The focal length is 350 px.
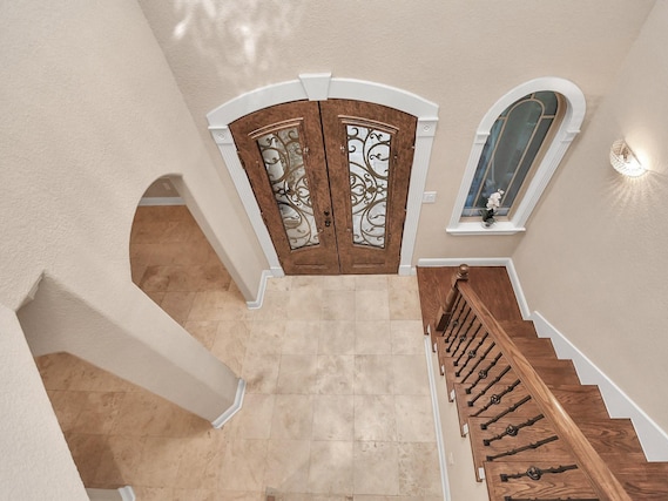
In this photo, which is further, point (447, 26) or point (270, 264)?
point (270, 264)

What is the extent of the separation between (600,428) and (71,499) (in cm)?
323

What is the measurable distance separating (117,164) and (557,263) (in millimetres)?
3734

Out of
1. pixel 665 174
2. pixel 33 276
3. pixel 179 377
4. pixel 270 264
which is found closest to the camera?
pixel 33 276

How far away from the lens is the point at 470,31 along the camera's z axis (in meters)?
2.35

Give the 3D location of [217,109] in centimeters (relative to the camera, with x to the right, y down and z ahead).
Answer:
(-94, -115, 288)

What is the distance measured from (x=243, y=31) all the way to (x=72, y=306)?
2041 millimetres

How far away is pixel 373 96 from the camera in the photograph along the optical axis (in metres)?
2.76

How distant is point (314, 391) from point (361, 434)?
2.13ft

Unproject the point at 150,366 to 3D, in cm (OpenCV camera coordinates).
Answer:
(-125, 80, 244)

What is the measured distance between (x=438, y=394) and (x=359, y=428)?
85cm

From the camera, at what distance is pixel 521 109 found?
9.68ft

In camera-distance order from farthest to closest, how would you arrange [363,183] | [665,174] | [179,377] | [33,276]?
1. [363,183]
2. [179,377]
3. [665,174]
4. [33,276]

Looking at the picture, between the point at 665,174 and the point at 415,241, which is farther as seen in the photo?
the point at 415,241

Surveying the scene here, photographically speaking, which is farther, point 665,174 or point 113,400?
point 113,400

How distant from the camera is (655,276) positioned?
7.17 ft

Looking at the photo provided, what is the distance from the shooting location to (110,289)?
2.01 meters

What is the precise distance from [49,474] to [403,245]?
3.50 metres

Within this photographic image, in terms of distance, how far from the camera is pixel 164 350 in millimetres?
2479

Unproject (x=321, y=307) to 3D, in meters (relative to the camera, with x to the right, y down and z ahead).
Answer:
(-0.16, 0.72, 4.36)

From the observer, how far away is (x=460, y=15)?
7.52 ft

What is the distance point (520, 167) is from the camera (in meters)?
3.41

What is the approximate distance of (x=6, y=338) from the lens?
1399mm
